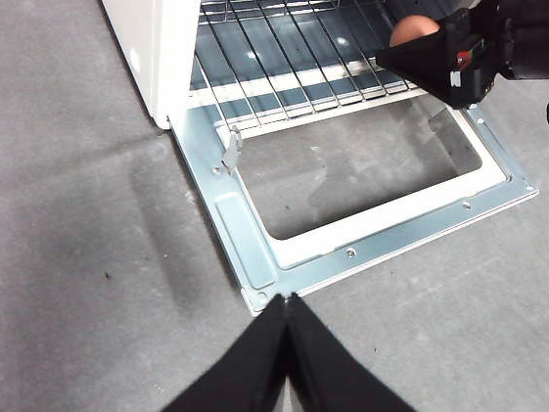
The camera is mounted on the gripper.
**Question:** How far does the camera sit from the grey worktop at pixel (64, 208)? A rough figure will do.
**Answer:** 13 inches

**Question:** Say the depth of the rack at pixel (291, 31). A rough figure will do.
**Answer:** 18 inches

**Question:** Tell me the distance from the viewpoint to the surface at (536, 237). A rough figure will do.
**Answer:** 17 inches

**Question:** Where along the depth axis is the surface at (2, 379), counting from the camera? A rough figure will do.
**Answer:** 11 inches

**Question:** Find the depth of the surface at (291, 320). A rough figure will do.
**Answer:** 4 inches

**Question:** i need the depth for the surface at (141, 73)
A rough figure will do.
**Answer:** 13 inches

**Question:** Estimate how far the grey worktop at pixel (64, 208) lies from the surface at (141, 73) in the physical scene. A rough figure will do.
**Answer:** 5 inches

